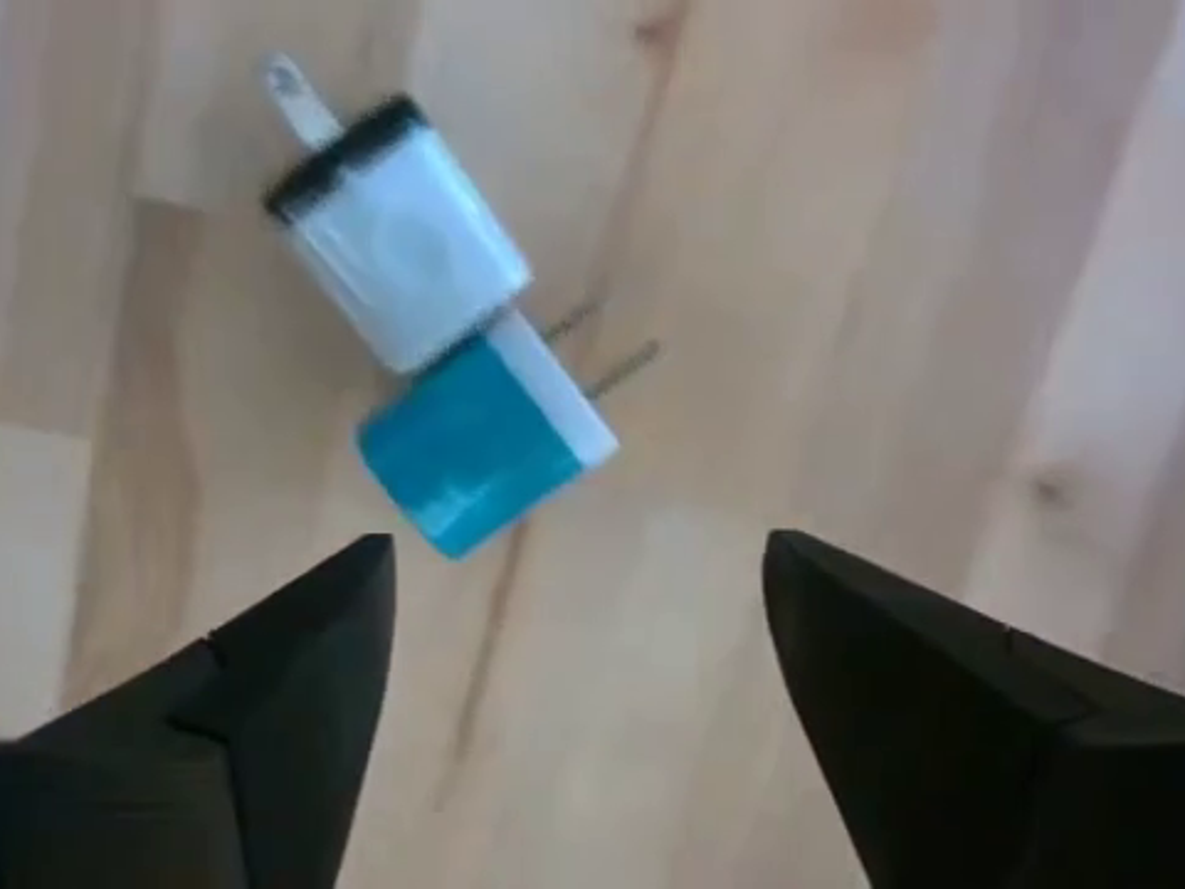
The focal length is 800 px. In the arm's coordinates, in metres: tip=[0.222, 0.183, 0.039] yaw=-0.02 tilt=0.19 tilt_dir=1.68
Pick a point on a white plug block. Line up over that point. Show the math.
White plug block: at (393, 228)
Where the gripper would land: (580, 481)
Gap right in the picture ≈ -0.031 m
Gap up in the picture ≈ 0.047 m
Picture right, in the arm's axes = (cos(yaw), sin(yaw)) = (cos(-0.02), sin(-0.02)) = (1.000, -0.020)
Picture up, in the arm's axes = (-sin(yaw), cos(yaw)) = (0.020, 1.000)
Move = gap right × picture right + gap up × picture up = -0.031 × (1.000, -0.020) + 0.047 × (0.020, 1.000) = (-0.030, 0.048) m
Goal = tip + move = (0.222, 0.183) + (-0.030, 0.048) = (0.192, 0.231) m
Distance to move = √((-0.030)² + 0.048²) = 0.057 m
Lined up before the move (within 0.02 m)? 0.057 ≥ 0.02, so no
